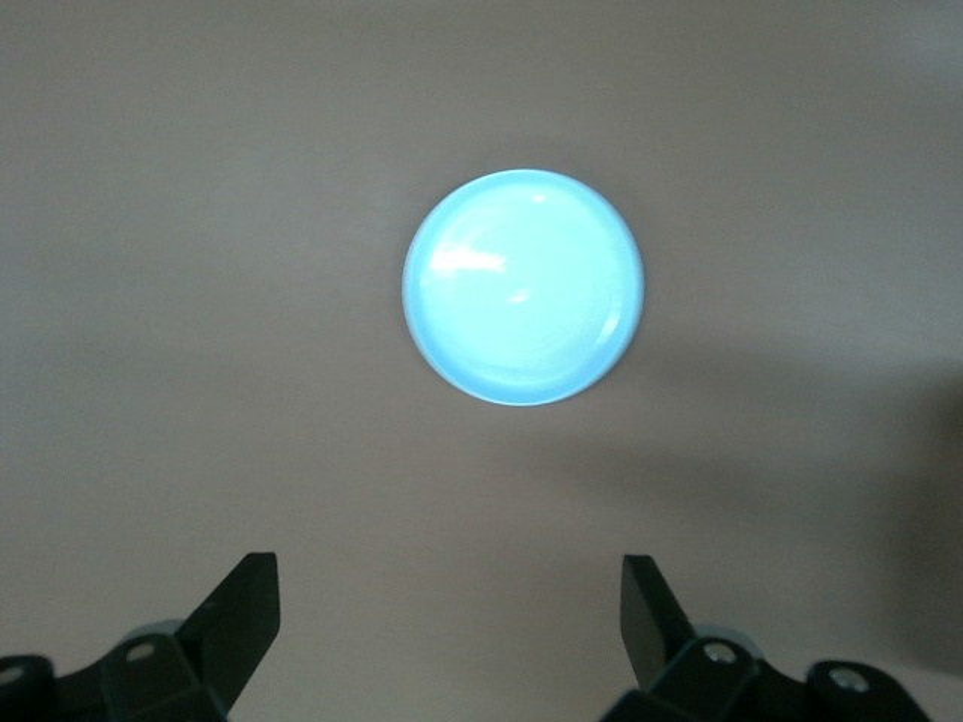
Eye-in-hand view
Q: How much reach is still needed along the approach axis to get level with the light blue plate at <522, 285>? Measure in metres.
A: 0.320m
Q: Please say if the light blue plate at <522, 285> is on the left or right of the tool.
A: right
